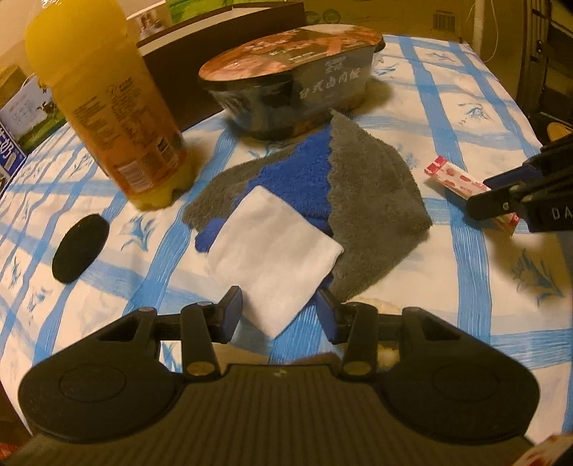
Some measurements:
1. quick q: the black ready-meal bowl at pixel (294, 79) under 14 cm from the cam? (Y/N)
N
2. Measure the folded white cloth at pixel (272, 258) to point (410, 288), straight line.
The real-world distance between the folded white cloth at pixel (272, 258) and point (410, 288) is approximately 9.3 cm.
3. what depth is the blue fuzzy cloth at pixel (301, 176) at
Measured from the camera, the blue fuzzy cloth at pixel (301, 176) is 17.8 cm away.
